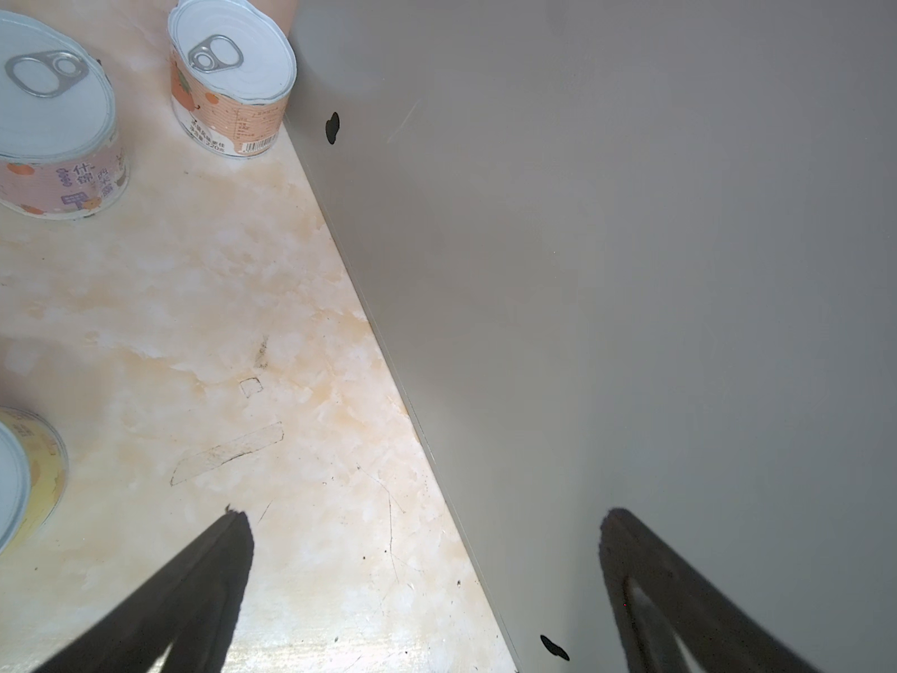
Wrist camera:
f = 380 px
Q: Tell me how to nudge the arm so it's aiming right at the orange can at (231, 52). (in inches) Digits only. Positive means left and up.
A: 4.7, 4.9
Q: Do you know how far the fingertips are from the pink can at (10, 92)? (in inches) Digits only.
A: 10.3
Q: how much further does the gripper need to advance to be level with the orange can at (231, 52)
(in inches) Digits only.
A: 9.0
